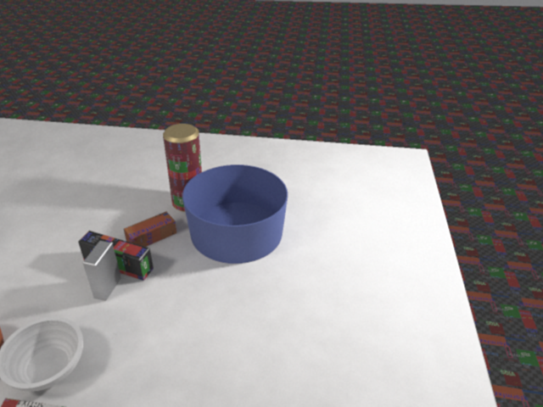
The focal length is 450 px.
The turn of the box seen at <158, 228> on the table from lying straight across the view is 38°.
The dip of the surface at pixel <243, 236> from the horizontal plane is 86°.
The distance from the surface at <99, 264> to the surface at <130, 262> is 5.2 cm.
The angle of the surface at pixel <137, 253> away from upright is 89°.
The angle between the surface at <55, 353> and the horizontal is 0°.
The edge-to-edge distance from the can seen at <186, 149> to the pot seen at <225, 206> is 0.5 cm.
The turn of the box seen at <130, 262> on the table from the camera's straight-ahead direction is 72°.
